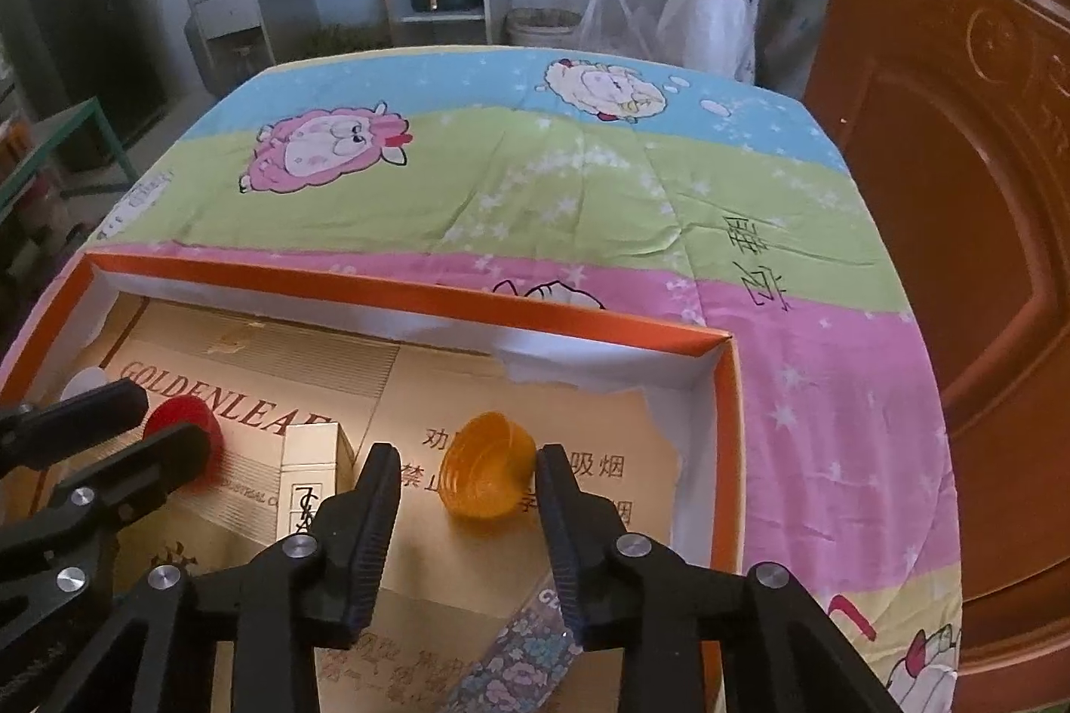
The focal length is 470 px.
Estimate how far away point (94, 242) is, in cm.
24.6
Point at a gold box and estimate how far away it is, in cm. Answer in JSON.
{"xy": [311, 484], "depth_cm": 12.1}
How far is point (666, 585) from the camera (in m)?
0.066
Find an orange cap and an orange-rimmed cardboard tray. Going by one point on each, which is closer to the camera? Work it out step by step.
Orange cap: pixel (490, 474), depth ≈ 12.9 cm
Orange-rimmed cardboard tray: pixel (405, 292), depth ≈ 15.0 cm
Depths: 12.9 < 15.0
Answer: orange cap
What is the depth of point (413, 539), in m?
0.127
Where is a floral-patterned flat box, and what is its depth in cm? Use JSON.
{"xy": [503, 688], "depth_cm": 8.7}
